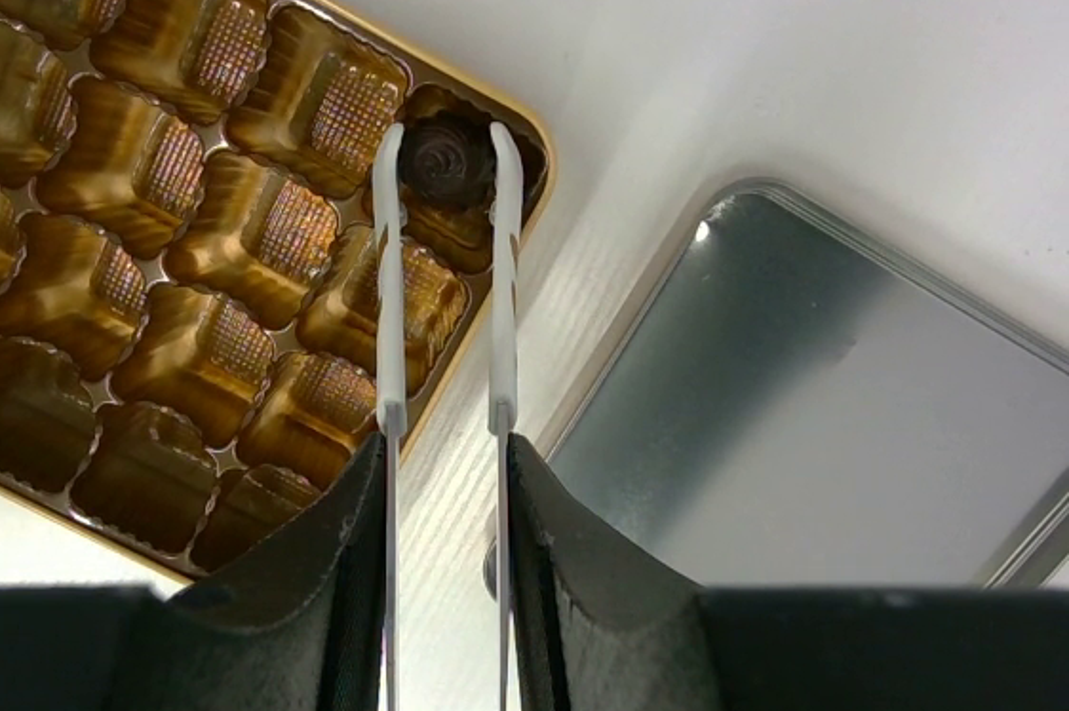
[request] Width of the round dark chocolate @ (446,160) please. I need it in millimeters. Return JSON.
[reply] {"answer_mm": 27}
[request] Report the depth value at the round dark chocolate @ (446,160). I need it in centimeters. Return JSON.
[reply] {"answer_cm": 20.5}
